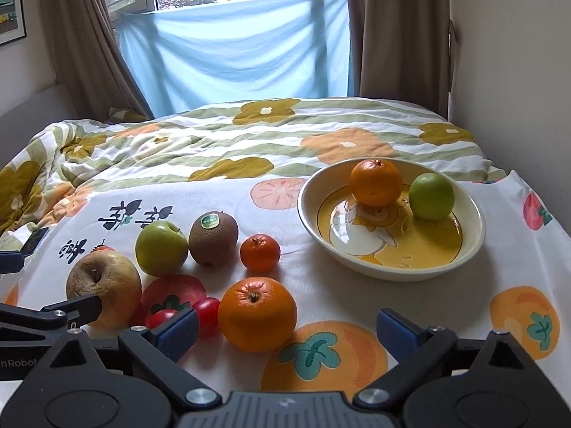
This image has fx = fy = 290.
<question>Does the left half of the photo contain more or less of the green fruit near (160, 244) than the right half?</question>
<answer>more</answer>
<question>If the box drawn around the dark phone is expanded until it covers the green fruit near (160, 244) too, which vertical edge of the box stays where it was, the left or right one?</question>
<answer>left</answer>
<question>If the dark phone is handed over to where the kiwi sits, which way does it travel in the image, right or left?</question>
<answer>right</answer>
